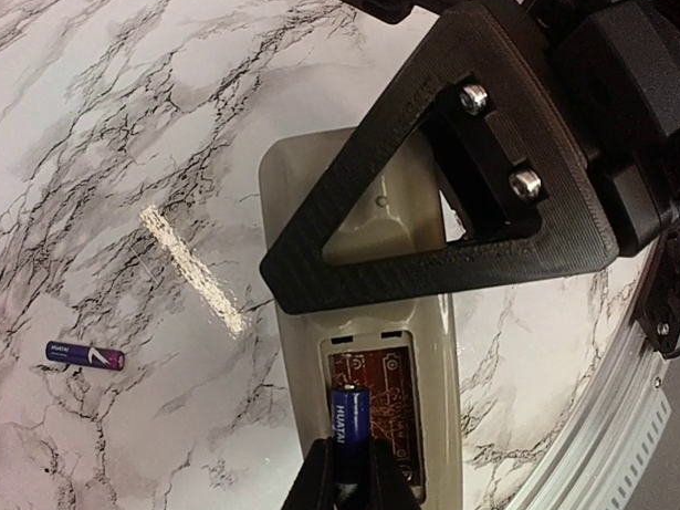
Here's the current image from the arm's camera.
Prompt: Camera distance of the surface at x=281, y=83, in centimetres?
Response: 21.6 centimetres

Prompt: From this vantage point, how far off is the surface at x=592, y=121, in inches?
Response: 2.5 inches

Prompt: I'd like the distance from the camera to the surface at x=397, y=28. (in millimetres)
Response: 251 millimetres

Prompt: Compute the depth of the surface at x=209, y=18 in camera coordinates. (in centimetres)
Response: 21.8 centimetres

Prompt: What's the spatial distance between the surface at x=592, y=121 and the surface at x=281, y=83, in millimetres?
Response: 195 millimetres

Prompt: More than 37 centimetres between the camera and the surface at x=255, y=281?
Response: no

